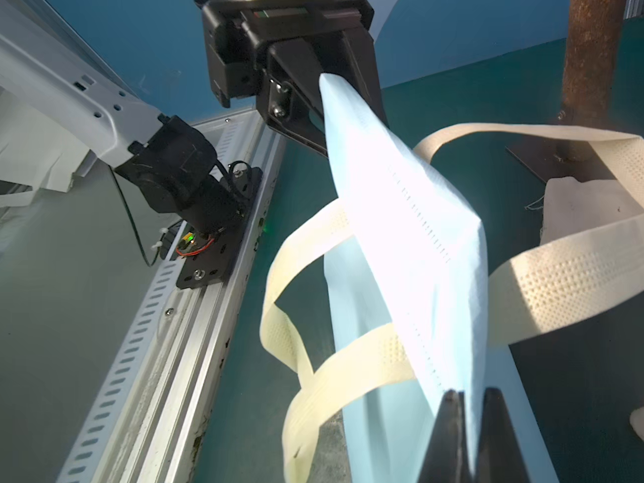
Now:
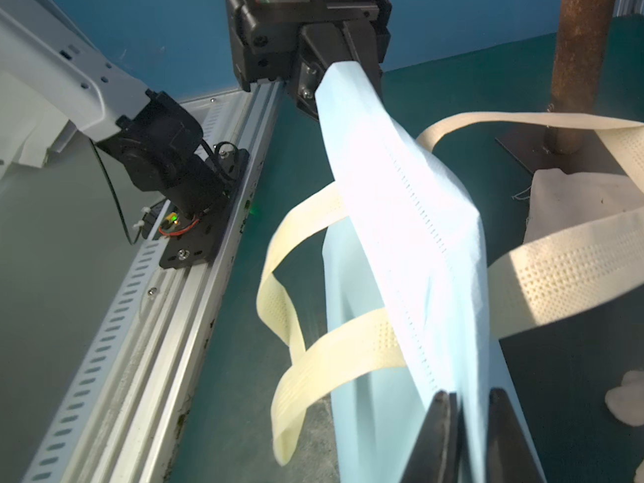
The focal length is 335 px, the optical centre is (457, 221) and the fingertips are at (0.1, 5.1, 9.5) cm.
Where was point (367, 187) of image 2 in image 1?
[371, 200]
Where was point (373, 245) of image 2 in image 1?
[378, 259]
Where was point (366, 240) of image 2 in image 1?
[371, 253]
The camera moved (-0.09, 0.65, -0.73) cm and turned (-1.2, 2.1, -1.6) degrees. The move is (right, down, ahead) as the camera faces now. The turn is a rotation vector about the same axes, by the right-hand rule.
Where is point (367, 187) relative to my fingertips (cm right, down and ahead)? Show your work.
Same point in image 1: (371, 200)
Lens distortion: small
Without the rotation = (371, 200) rotated by (1.2, -2.1, 1.6) degrees = (358, 190)
Disparity in x = 358 − 367 = -9 px, too small to triangulate
Depth ≈ 13.4 cm
Right of the camera = (x − centre x) × depth / focal length = (367 − 457) × 13.4 / 335 = -3.6 cm
Down from the camera = (y − centre y) × depth / focal length = (187 − 221) × 13.4 / 335 = -1.4 cm
From the fingertips = (right, down, depth) − fingertips = (-3.6, -1.4, 13.4) − (0.1, 5.1, 9.5) = (-3.7, -6.5, 3.9) cm
Between the fingers? no
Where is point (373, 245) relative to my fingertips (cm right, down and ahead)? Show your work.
Same point in image 1: (378, 259)
Lens distortion: small
Without the rotation = (378, 259) rotated by (1.2, -2.1, 1.6) degrees = (364, 250)
Disparity in x = 364 − 373 = -9 px, too small to triangulate
Depth ≈ 12.4 cm
Right of the camera = (x − centre x) × depth / focal length = (373 − 457) × 12.4 / 335 = -3.1 cm
Down from the camera = (y − centre y) × depth / focal length = (245 − 221) × 12.4 / 335 = 0.9 cm
From the fingertips = (right, down, depth) − fingertips = (-3.1, 0.9, 12.4) − (0.1, 5.1, 9.5) = (-3.2, -4.2, 2.9) cm
Between the fingers? no
